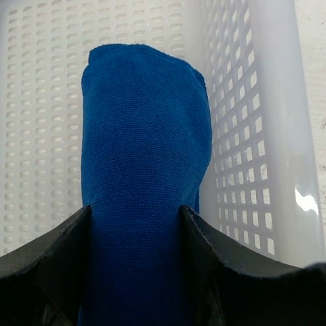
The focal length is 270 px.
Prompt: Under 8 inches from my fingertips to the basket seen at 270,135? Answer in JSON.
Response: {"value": true}

